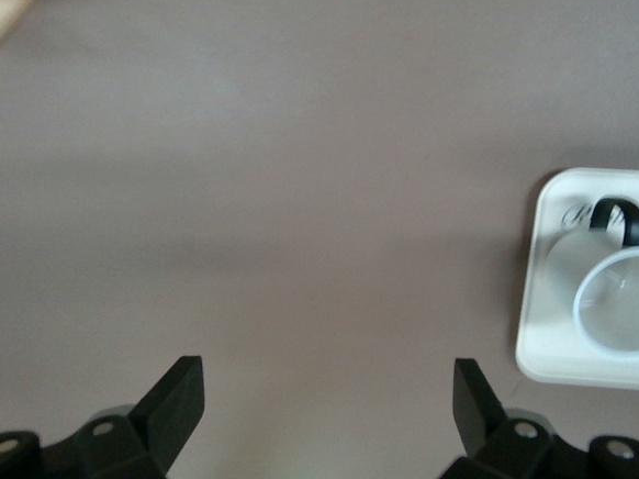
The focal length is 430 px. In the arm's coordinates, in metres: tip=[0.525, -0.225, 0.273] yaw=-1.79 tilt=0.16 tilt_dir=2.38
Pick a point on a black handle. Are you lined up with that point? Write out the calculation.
Black handle: pixel (635, 225)
Where the gripper would land: (366, 222)
Gap right in the picture ≈ 0.214 m
Gap up in the picture ≈ 0.016 m
Picture right, in the arm's axes = (cos(yaw), sin(yaw)) = (cos(-1.79), sin(-1.79)) = (-0.217, -0.976)
Picture up, in the arm's axes = (-sin(yaw), cos(yaw)) = (0.976, -0.217)
Move = gap right × picture right + gap up × picture up = 0.214 × (-0.217, -0.976) + 0.016 × (0.976, -0.217) = (-0.031, -0.212) m
New position = tip + move = (0.525, -0.225) + (-0.031, -0.212) = (0.494, -0.437) m
Distance to move = √((-0.031)² + (-0.212)²) = 0.214 m
Lined up (within 0.02 m)? 0.214 ≥ 0.02, so no
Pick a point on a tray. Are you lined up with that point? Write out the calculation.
Tray: pixel (552, 353)
Where the gripper would land: (366, 222)
Gap right in the picture ≈ 0.192 m
Gap up in the picture ≈ -0.139 m
Picture right, in the arm's axes = (cos(yaw), sin(yaw)) = (cos(-1.79), sin(-1.79)) = (-0.217, -0.976)
Picture up, in the arm's axes = (-sin(yaw), cos(yaw)) = (0.976, -0.217)
Move = gap right × picture right + gap up × picture up = 0.192 × (-0.217, -0.976) + (-0.139) × (0.976, -0.217) = (-0.177, -0.157) m
New position = tip + move = (0.525, -0.225) + (-0.177, -0.157) = (0.348, -0.382) m
Distance to move = √((-0.177)² + (-0.157)²) = 0.237 m
Lined up (within 0.02 m)? 0.237 ≥ 0.02, so no
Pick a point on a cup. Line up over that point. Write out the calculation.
Cup: pixel (630, 291)
Where the gripper would land: (366, 222)
Gap right in the picture ≈ 0.249 m
Gap up in the picture ≈ -0.061 m
Picture right, in the arm's axes = (cos(yaw), sin(yaw)) = (cos(-1.79), sin(-1.79)) = (-0.217, -0.976)
Picture up, in the arm's axes = (-sin(yaw), cos(yaw)) = (0.976, -0.217)
Move = gap right × picture right + gap up × picture up = 0.249 × (-0.217, -0.976) + (-0.061) × (0.976, -0.217) = (-0.114, -0.230) m
New position = tip + move = (0.525, -0.225) + (-0.114, -0.230) = (0.411, -0.455) m
Distance to move = √((-0.114)² + (-0.230)²) = 0.257 m
Lined up already (within 0.02 m)? 0.257 ≥ 0.02, so no
